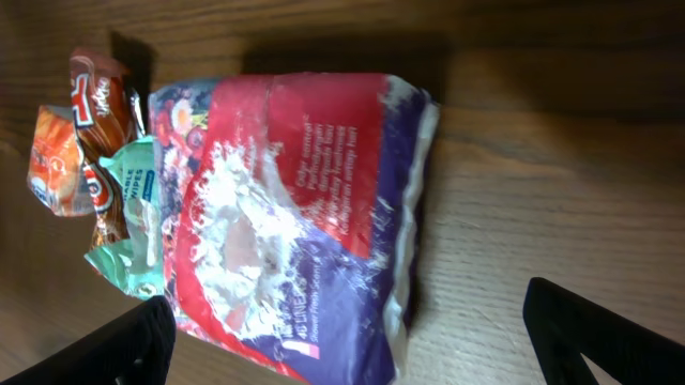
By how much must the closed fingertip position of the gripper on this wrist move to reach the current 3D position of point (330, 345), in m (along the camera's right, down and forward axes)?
(-0.003, 0.025, 0.039)

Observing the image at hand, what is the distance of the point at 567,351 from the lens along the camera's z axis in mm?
80

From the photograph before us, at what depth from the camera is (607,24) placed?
125 millimetres

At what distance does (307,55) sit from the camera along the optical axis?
18.0 centimetres

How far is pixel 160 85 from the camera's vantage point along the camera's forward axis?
0.231 m

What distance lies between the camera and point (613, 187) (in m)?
0.131

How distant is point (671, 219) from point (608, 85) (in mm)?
54

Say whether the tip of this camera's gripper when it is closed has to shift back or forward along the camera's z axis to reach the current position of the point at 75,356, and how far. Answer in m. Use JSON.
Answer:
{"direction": "back", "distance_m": 0.031}

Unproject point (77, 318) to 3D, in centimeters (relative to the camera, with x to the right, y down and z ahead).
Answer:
(-25.4, 12.3, 33.4)

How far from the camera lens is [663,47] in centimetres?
11.9

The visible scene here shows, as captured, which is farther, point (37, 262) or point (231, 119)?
point (37, 262)

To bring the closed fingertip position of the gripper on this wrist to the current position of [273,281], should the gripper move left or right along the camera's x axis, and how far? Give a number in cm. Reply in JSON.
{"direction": "left", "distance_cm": 2.5}

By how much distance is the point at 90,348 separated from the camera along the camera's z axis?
0.066 metres

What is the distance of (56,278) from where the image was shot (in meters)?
0.341

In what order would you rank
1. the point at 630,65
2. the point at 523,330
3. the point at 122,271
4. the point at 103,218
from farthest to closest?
the point at 103,218
the point at 122,271
the point at 523,330
the point at 630,65

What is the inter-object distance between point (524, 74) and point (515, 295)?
0.094m

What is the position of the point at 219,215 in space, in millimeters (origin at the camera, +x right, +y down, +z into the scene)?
(-47, 10, 138)

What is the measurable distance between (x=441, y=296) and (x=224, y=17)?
194 millimetres

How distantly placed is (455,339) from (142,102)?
0.810ft

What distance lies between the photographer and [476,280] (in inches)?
6.27

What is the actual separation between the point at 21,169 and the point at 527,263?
43.6 centimetres

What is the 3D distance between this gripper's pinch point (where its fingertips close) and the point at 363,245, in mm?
33

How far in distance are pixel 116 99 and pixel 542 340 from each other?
0.816 ft

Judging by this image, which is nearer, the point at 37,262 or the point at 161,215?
the point at 161,215

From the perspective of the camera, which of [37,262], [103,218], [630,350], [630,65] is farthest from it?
[37,262]

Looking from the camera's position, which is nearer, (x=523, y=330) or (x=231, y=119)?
(x=231, y=119)

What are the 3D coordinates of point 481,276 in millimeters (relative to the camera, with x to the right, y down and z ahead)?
(65, 39, 158)
